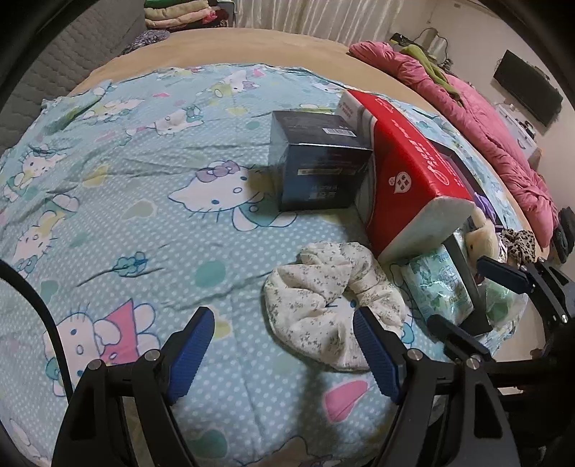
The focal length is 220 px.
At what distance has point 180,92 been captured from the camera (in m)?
0.272

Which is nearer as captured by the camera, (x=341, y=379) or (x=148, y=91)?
(x=341, y=379)

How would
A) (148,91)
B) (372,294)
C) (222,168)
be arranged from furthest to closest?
(148,91), (222,168), (372,294)

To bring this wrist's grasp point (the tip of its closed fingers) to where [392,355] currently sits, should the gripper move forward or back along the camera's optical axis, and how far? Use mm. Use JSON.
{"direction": "back", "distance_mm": 59}

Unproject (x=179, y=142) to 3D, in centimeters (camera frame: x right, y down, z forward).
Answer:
(-12.1, -12.5, 21.0)

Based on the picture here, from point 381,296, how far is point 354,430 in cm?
10.2

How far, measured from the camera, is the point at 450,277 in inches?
6.18

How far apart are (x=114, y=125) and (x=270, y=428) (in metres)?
0.390

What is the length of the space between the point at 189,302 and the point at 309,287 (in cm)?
8.1

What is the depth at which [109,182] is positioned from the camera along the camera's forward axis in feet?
0.537

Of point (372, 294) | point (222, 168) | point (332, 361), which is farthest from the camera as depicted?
point (222, 168)

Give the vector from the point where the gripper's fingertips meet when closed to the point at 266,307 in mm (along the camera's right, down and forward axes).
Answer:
(-12, 3, 14)

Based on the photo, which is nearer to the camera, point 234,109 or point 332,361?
point 332,361

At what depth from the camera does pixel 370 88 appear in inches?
18.08

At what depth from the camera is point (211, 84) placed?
298 mm

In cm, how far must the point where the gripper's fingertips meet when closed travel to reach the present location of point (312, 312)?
1.9

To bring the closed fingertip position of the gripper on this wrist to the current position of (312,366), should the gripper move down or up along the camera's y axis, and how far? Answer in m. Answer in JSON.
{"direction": "down", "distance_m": 0.041}

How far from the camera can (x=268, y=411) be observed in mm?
107

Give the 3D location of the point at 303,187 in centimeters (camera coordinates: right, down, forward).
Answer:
(1.5, -5.3, 17.9)

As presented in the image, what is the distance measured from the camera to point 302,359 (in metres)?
0.132

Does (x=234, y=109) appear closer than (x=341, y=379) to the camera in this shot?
No

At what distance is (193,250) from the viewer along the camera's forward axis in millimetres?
152

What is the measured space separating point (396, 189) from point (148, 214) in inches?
7.85

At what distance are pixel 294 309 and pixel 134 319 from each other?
0.357 ft

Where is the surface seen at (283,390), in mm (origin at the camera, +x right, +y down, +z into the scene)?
(-1, 87, 118)

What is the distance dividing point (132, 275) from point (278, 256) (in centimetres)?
11.2

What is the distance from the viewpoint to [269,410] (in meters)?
0.108
